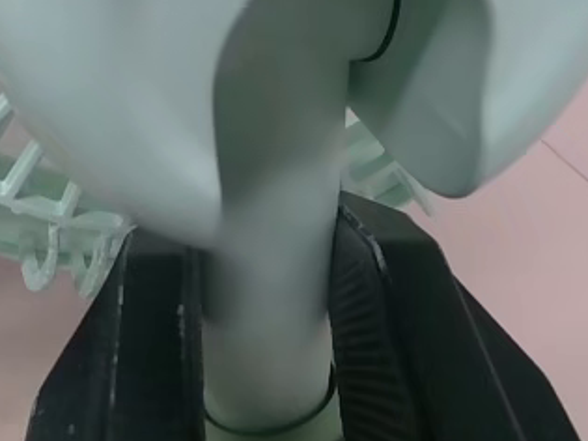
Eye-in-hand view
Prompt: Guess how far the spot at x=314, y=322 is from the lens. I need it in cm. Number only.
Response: 9.0

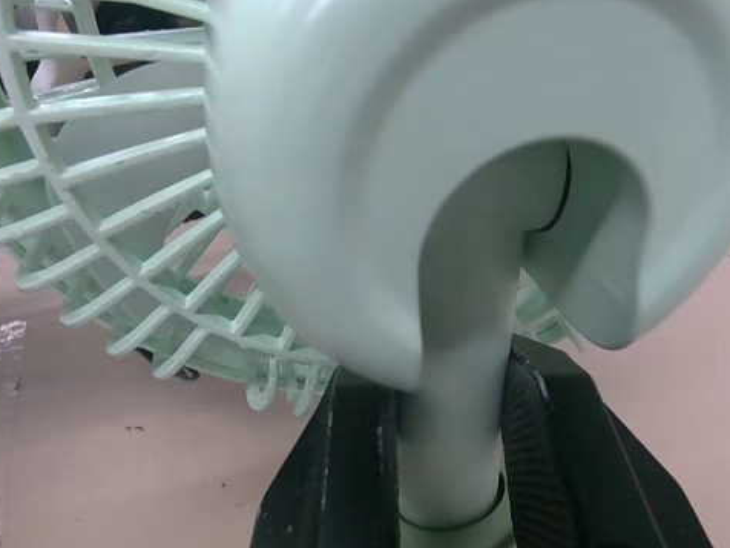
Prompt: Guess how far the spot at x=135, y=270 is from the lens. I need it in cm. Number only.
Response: 7.8

